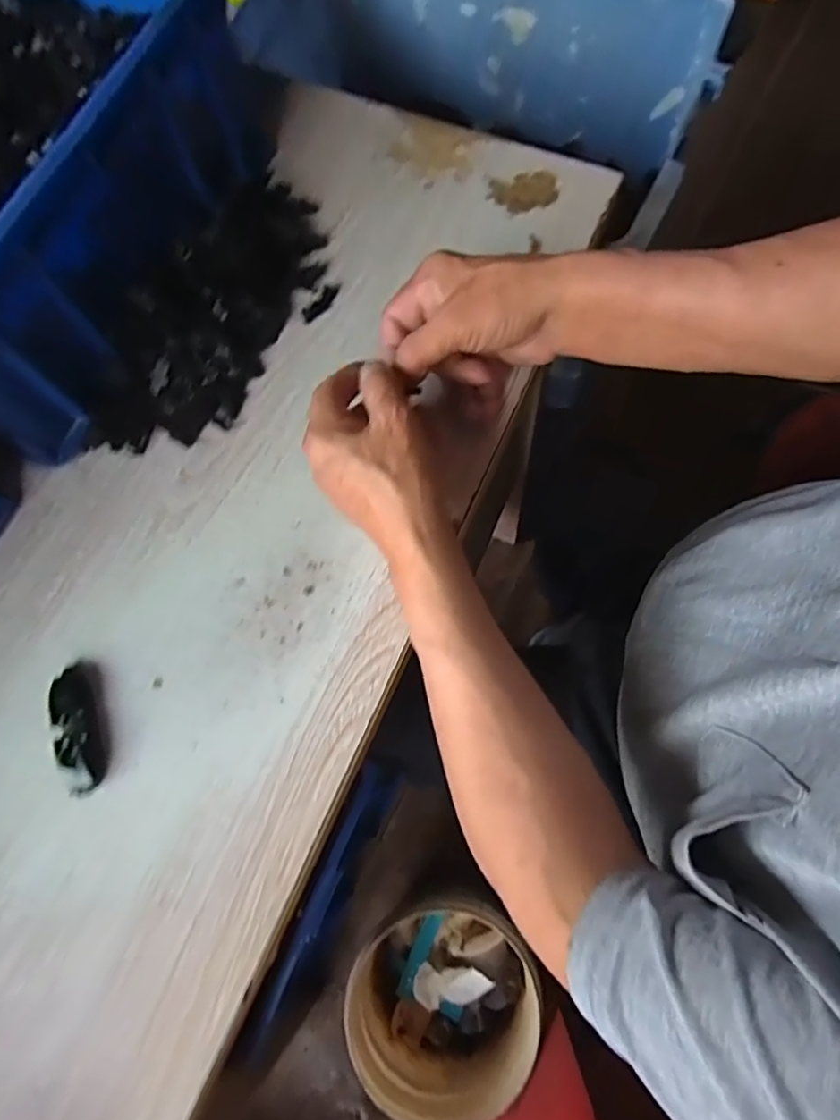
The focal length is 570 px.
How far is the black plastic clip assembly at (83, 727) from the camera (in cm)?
35.7
